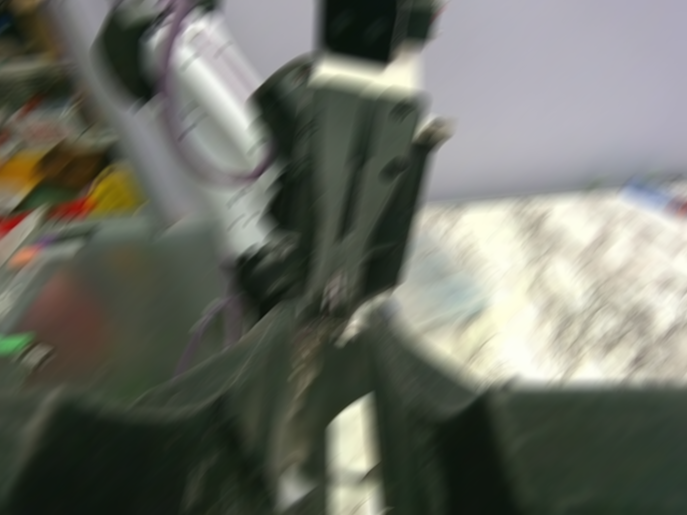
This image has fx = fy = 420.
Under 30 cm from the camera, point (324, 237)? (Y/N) Y.
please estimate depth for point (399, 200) I'd estimate 21.8 cm.
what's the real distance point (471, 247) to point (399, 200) Around 50.7 cm.
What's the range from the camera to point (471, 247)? Around 69.2 cm.
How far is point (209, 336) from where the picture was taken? 60.8 cm or so.
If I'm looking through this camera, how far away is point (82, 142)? 221.8 cm from the camera.
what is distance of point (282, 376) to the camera It's 11.6 cm away.
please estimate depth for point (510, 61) About 66.6 cm.
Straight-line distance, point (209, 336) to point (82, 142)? Roughly 214.8 cm in a straight line.
